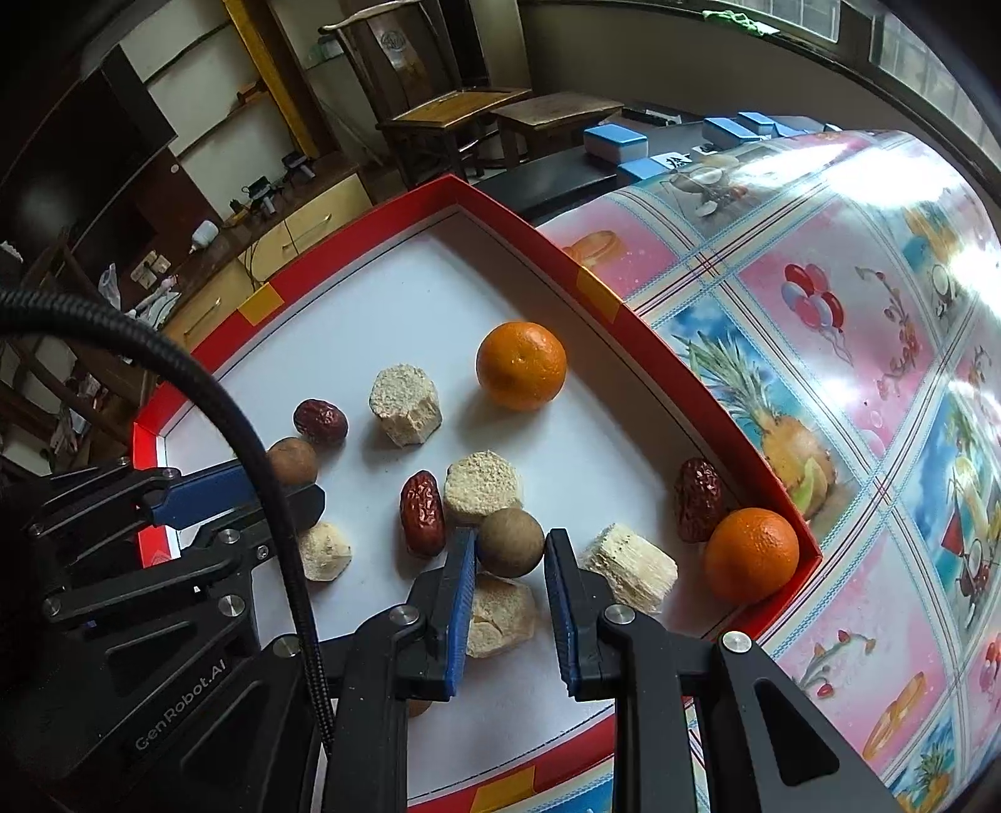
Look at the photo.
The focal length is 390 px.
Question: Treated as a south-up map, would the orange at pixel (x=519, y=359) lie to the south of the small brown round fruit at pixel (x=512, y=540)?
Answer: yes

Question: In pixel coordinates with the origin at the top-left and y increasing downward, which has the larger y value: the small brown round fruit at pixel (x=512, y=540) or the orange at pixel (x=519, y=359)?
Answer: the small brown round fruit

